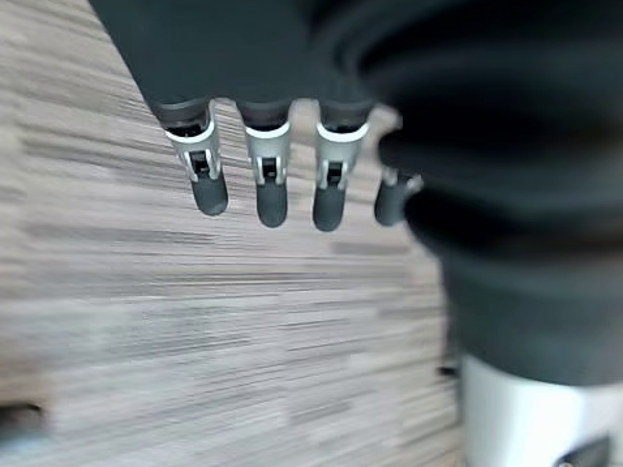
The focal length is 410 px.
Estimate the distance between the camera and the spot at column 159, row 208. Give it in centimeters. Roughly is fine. 67 cm.
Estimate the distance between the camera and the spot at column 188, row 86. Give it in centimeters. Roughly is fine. 9 cm.
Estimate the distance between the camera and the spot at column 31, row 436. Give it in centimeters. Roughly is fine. 52 cm.
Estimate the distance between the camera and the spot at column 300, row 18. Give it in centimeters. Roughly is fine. 6 cm.
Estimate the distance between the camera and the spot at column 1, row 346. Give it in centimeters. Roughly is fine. 52 cm.
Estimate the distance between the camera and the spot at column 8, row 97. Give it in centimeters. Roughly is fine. 56 cm.
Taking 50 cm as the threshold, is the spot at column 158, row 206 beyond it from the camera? Yep.
